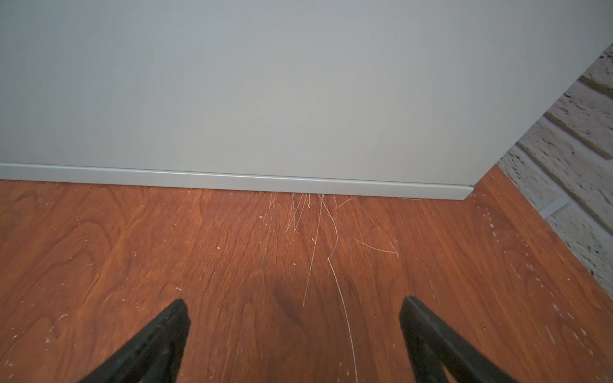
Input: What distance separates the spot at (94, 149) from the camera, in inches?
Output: Roughly 7.6 inches.
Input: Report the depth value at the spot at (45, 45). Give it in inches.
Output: Roughly 5.4 inches.
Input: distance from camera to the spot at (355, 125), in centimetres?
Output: Roughly 18.2 centimetres.
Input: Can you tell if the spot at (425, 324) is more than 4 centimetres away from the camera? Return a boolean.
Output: True
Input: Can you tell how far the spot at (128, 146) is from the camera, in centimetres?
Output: Roughly 19.3 centimetres.
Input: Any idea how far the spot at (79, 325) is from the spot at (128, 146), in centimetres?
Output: Roughly 13.1 centimetres.
